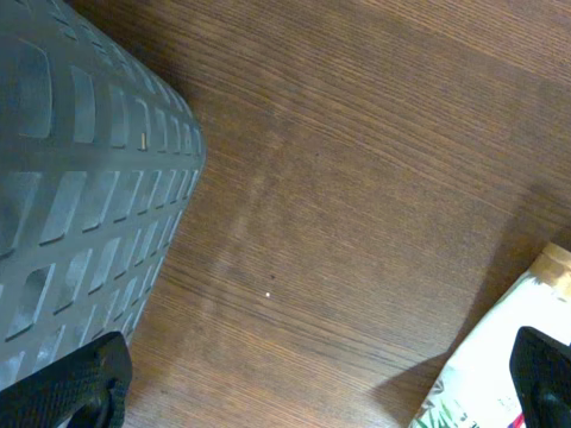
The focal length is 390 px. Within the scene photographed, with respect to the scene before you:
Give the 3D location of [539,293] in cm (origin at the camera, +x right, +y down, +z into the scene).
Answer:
(18.0, 5.6, 25.5)

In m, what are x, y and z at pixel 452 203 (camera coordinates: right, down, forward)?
(0.132, -0.008, 0.293)

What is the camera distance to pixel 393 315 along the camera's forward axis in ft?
1.017

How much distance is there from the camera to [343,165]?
304 millimetres

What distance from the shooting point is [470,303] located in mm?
299

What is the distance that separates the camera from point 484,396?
272mm

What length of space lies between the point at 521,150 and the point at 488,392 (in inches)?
7.30

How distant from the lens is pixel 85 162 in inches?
5.46

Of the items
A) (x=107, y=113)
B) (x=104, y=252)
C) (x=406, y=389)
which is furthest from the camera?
(x=406, y=389)

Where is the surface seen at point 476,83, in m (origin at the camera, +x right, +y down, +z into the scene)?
(0.146, -0.100, 0.281)

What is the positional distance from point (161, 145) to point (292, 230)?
0.143m

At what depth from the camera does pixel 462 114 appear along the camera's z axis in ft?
0.936

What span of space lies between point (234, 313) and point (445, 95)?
24.5cm

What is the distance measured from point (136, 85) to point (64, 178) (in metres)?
0.066

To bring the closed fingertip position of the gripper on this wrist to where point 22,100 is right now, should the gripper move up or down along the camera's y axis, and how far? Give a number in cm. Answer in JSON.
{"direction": "up", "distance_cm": 6.4}

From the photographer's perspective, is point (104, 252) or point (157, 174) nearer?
point (104, 252)

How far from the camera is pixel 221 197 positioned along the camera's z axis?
0.322 meters

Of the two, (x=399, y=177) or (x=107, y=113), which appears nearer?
(x=107, y=113)

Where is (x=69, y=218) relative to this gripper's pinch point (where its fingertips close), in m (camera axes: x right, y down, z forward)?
(-0.084, -0.032, 0.048)

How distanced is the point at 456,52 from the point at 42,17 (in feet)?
0.865

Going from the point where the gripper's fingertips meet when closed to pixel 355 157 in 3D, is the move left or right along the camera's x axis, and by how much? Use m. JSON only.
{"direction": "right", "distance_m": 0.047}

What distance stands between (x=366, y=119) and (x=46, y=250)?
0.231 meters

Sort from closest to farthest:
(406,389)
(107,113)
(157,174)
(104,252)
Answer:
1. (107,113)
2. (104,252)
3. (157,174)
4. (406,389)

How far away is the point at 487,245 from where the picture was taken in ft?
0.958

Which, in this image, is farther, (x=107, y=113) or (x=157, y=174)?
(x=157, y=174)

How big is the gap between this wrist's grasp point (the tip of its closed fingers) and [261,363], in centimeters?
25.7

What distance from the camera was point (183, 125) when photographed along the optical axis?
242 millimetres
